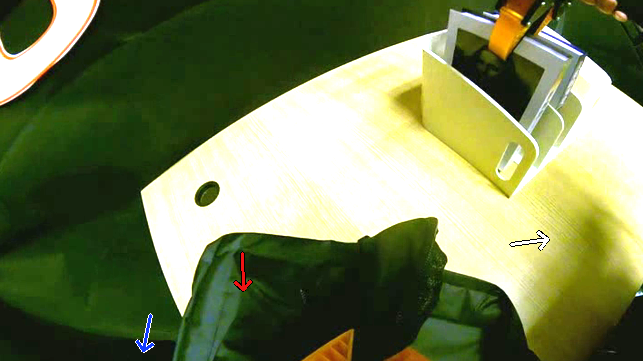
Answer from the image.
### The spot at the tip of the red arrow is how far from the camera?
Approximately 32.1 centimeters.

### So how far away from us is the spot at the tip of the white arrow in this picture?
Somewhere near 33.6 centimeters.

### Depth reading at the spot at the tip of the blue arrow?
Around 52.7 centimeters.

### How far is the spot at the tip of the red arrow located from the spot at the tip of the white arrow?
Close to 44.4 centimeters.

